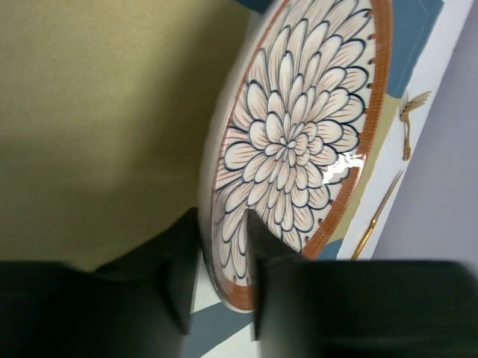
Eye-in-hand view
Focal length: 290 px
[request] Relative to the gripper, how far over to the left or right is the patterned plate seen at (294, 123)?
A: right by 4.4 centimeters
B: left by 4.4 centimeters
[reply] A: right by 4.4 centimeters
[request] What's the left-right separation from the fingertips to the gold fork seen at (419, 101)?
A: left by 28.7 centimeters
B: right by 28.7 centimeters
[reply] B: right by 28.7 centimeters
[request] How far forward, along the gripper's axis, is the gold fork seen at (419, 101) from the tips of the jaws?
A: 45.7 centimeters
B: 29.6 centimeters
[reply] B: 29.6 centimeters
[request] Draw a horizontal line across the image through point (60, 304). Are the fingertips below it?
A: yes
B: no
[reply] B: no
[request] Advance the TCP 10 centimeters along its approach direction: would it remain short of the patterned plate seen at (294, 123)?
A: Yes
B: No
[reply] B: No
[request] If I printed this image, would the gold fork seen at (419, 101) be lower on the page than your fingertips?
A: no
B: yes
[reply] A: no
